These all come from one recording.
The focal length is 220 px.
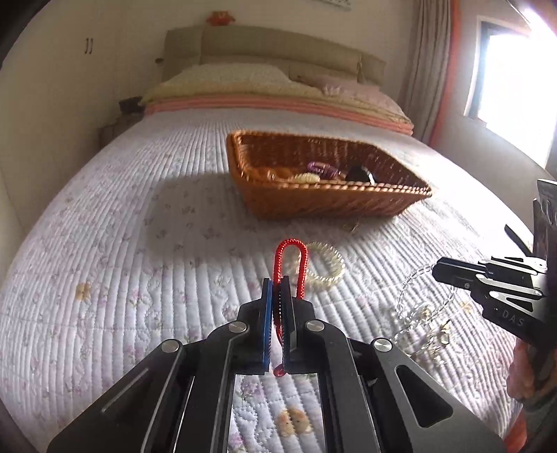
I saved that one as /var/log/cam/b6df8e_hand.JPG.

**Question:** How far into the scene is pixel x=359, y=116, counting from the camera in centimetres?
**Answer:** Around 113.7 centimeters

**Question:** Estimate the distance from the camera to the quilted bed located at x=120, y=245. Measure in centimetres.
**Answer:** Around 18.7 centimeters

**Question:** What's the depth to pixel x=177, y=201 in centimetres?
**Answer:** Around 26.0 centimeters

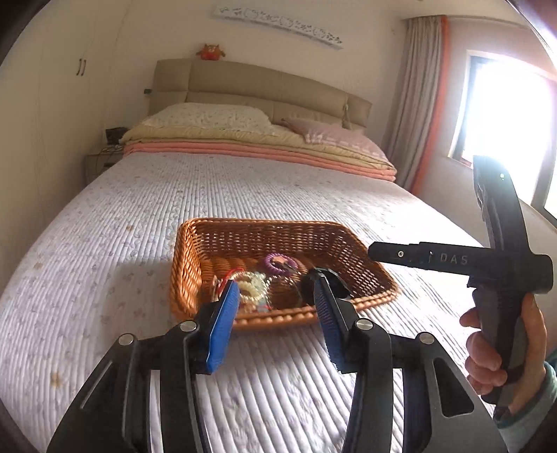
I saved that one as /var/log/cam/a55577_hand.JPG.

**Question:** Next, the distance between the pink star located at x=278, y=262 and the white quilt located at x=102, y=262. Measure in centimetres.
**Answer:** Around 28.4 centimeters

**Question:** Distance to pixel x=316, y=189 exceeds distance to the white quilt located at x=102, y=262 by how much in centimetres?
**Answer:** Around 53.5 centimeters

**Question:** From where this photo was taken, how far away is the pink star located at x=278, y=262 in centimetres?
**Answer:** Around 31.2 centimeters

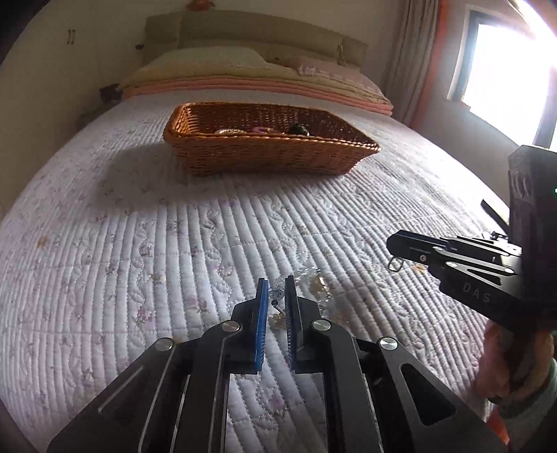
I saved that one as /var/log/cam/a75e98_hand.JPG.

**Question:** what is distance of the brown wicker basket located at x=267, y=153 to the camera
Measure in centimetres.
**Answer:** Around 24.0 centimeters

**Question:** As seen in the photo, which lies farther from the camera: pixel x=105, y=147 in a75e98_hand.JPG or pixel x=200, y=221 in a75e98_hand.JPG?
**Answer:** Pixel x=105, y=147 in a75e98_hand.JPG

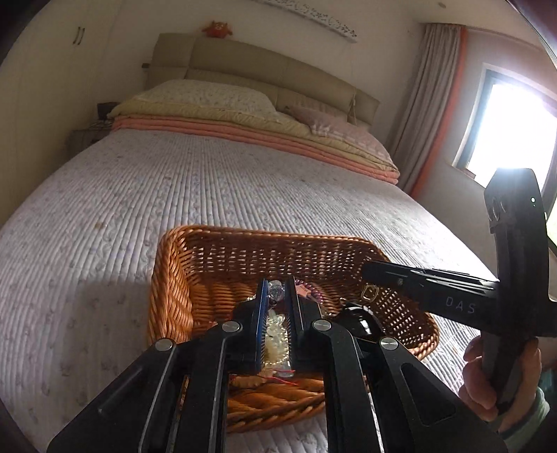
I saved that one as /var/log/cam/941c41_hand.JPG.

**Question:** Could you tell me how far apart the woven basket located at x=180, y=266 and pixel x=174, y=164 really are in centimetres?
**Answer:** Around 39.9 centimeters

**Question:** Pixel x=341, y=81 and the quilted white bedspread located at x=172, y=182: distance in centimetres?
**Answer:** Around 165.7 centimeters

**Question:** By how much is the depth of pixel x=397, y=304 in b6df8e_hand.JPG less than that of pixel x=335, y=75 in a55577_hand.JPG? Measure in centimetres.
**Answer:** 140.2 centimeters

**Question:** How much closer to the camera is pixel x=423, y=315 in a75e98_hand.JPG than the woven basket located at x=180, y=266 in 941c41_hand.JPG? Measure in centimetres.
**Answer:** 4.3 centimeters

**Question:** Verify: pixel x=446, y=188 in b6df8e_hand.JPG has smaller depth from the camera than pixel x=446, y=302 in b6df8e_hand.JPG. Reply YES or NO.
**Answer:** NO

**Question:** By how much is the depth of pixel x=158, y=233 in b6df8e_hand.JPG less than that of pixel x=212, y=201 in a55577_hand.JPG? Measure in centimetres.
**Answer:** 31.0 centimeters

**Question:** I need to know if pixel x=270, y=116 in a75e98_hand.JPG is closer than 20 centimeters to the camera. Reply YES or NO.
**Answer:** NO

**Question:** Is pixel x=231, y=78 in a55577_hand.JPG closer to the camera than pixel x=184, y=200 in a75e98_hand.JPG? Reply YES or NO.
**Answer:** NO

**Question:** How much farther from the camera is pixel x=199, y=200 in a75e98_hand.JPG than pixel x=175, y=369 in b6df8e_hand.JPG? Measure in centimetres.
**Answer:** 16.2 centimeters

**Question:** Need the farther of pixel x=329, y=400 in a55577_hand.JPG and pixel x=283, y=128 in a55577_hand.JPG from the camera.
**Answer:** Pixel x=283, y=128 in a55577_hand.JPG

